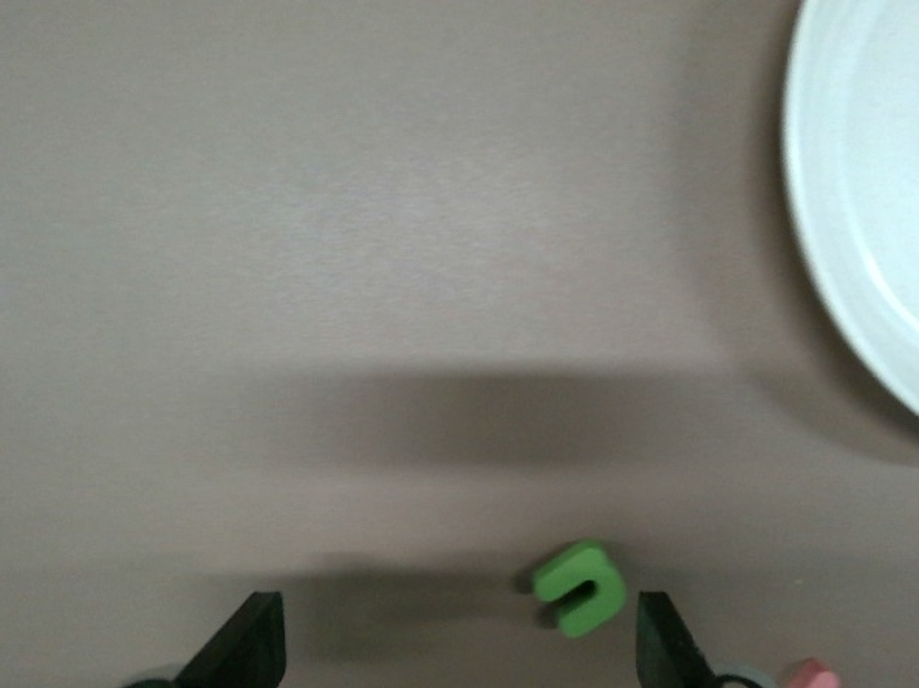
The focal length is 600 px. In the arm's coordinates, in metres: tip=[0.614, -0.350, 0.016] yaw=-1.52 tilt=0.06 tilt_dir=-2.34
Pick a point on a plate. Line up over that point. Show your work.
Plate: pixel (888, 76)
Spot straight below the gripper: (464, 566)
Gap right in the picture ≈ 0.126 m
Gap up in the picture ≈ 0.145 m
Picture right, in the arm's axes = (cos(yaw), sin(yaw)) = (cos(-1.52), sin(-1.52)) = (0.051, -0.999)
Picture up, in the arm's axes = (-sin(yaw), cos(yaw)) = (0.999, 0.051)
Move = gap right × picture right + gap up × picture up = 0.126 × (0.051, -0.999) + 0.145 × (0.999, 0.051) = (0.151, -0.118) m
Target = tip + move = (0.614, -0.350) + (0.151, -0.118) = (0.765, -0.468) m
Distance to move = √(0.151² + (-0.118)²) = 0.192 m
Already lined up (within 0.02 m)? 0.192 ≥ 0.02, so no
